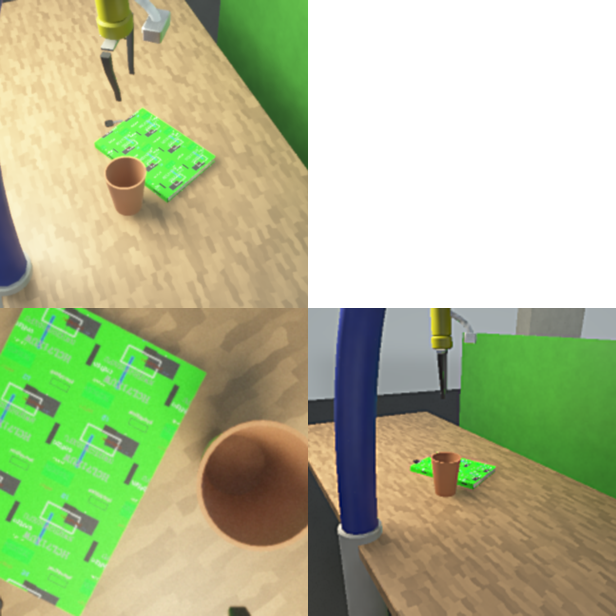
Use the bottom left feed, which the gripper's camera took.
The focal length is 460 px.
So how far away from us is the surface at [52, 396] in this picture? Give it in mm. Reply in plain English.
Somewhere near 359 mm.
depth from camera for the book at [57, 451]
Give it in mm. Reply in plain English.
I'd say 365 mm.
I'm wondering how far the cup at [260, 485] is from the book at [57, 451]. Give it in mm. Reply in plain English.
Just about 166 mm.
